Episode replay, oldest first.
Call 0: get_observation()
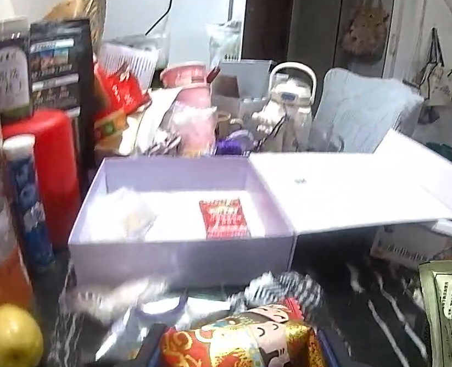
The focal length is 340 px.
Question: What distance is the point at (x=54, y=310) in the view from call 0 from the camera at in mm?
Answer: approx. 280 millimeters

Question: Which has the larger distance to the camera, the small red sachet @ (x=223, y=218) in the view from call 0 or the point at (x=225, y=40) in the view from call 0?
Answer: the point at (x=225, y=40) in the view from call 0

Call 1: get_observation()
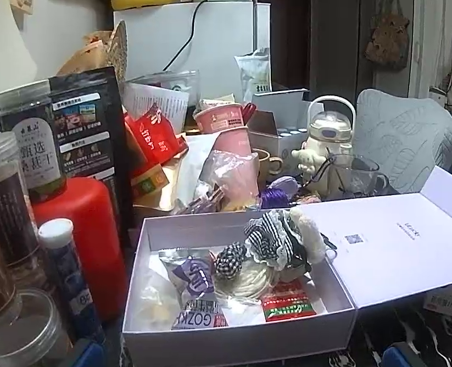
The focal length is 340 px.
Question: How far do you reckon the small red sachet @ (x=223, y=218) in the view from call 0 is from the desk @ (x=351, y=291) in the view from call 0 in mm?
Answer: approx. 184 millimeters

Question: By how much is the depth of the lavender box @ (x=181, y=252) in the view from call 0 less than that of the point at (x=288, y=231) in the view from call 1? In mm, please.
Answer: 59 millimeters

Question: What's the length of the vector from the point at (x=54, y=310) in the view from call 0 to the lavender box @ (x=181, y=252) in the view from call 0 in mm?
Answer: approx. 140 millimeters

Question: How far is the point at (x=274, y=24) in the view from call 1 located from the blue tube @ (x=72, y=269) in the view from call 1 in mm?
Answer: approx. 3955 millimeters

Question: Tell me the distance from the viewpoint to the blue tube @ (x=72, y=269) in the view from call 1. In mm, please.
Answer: approx. 282 millimeters

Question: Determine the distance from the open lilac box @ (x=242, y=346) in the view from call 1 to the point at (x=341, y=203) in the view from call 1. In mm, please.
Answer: approx. 279 millimeters

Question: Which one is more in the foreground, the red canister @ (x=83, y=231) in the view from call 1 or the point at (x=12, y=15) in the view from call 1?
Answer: the red canister @ (x=83, y=231) in the view from call 1

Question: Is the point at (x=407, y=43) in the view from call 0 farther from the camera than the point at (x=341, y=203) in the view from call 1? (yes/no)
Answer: yes

